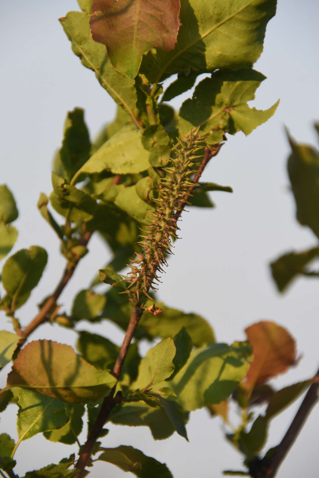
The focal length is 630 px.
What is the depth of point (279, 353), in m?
0.259
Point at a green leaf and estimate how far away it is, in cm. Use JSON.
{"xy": [57, 377], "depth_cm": 21.1}
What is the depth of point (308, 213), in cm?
20.1
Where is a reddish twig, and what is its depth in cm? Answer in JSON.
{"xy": [124, 350], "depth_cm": 21.7}
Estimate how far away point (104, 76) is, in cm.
23.8
